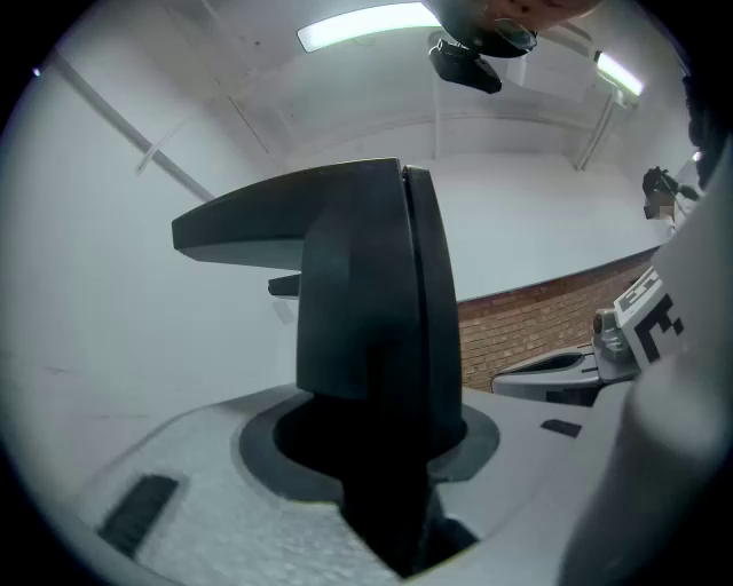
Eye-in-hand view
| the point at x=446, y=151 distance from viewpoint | 161.1cm |
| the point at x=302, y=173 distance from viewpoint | 8.8cm |
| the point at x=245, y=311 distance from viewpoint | 105.4cm |
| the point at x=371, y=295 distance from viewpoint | 6.9cm |
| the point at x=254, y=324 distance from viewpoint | 111.3cm |
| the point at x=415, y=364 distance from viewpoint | 6.3cm |
